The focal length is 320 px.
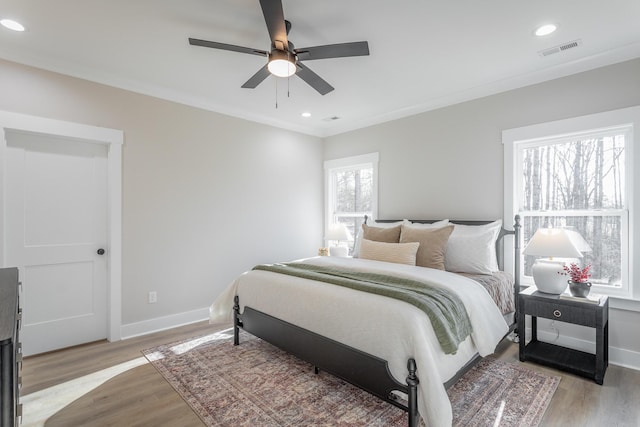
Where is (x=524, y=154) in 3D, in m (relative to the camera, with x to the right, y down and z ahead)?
(2.14, -0.62, 3.39)

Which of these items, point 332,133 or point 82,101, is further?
point 332,133

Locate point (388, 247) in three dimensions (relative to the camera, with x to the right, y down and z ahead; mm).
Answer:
(707, 351, 3344)

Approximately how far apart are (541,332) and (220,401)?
119 inches

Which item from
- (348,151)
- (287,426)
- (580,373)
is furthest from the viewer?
(348,151)

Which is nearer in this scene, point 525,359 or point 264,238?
point 525,359

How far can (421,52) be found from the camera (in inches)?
110

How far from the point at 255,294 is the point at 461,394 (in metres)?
1.79

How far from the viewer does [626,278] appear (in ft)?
9.14

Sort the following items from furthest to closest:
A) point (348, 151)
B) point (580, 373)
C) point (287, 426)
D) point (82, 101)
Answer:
1. point (348, 151)
2. point (82, 101)
3. point (580, 373)
4. point (287, 426)

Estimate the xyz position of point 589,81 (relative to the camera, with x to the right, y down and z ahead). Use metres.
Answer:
(2.42, -1.19, 2.91)

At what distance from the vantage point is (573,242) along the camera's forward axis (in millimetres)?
2697

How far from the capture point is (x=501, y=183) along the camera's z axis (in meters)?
3.43

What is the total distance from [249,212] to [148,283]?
4.88 ft

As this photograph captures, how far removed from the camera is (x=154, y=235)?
359 cm

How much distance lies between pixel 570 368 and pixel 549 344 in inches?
20.1

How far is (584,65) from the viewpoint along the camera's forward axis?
289cm

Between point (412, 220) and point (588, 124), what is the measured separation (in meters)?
1.96

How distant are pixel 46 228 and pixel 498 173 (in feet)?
14.8

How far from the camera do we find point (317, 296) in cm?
238

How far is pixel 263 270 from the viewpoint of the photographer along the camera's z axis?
312 cm

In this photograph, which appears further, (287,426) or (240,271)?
(240,271)

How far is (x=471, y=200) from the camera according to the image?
366cm
